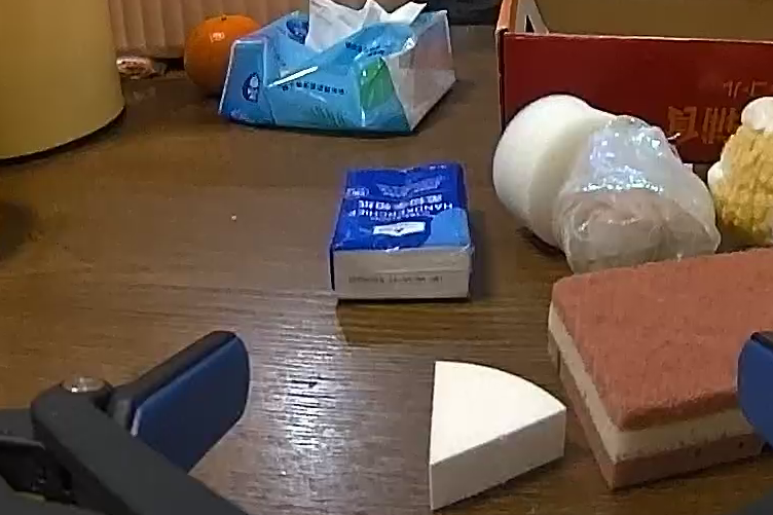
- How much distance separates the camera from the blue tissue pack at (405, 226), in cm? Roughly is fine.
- I'd estimate 29 cm.
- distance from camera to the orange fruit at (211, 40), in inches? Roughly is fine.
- Estimated at 20 in.
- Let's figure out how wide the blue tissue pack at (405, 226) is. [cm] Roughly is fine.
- Maybe 5 cm.
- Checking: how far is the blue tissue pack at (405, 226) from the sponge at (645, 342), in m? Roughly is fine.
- ~0.11 m
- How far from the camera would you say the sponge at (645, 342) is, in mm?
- The camera is 215 mm from the sponge at (645, 342).
